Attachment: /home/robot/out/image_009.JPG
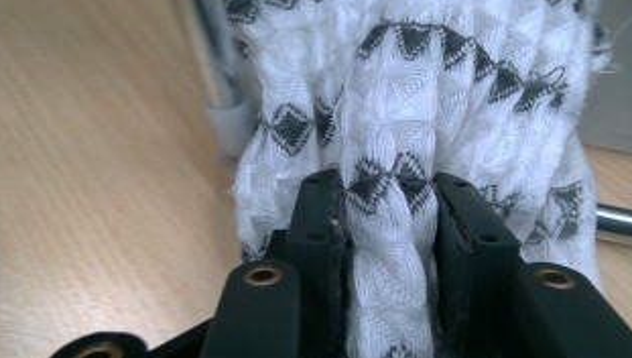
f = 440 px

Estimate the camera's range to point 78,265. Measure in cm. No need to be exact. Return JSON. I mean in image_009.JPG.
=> {"result_cm": 12}
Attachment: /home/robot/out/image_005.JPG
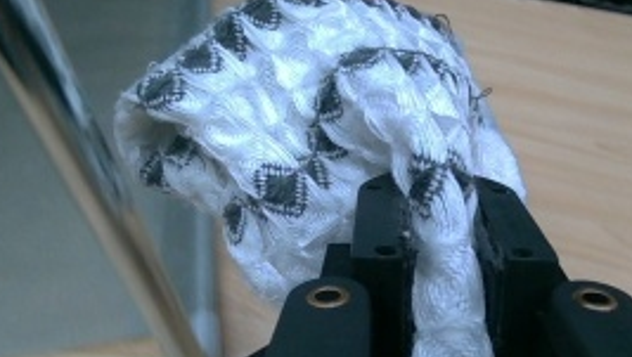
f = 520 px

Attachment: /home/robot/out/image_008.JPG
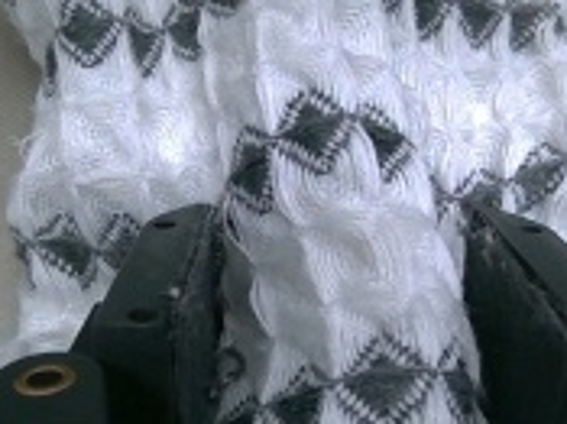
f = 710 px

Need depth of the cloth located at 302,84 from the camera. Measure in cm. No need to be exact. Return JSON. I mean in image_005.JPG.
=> {"result_cm": 11}
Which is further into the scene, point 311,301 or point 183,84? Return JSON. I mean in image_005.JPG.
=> {"result": "point 183,84"}
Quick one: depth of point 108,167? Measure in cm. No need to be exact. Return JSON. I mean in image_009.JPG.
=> {"result_cm": 14}
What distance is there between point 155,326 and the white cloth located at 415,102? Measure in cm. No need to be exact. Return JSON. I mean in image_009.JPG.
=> {"result_cm": 8}
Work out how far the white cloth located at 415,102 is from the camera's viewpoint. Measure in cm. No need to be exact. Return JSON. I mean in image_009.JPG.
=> {"result_cm": 9}
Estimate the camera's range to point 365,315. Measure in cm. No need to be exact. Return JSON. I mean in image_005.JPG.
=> {"result_cm": 7}
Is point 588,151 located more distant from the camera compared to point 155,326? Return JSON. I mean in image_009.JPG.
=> {"result": true}
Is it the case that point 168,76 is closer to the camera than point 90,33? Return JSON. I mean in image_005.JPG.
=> {"result": true}
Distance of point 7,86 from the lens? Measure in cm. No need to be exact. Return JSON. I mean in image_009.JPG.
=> {"result_cm": 15}
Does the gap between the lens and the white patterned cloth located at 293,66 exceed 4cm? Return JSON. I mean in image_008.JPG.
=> {"result": true}
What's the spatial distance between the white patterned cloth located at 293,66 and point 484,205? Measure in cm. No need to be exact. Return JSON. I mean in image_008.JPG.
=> {"result_cm": 3}
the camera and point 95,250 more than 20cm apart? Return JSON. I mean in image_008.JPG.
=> {"result": false}
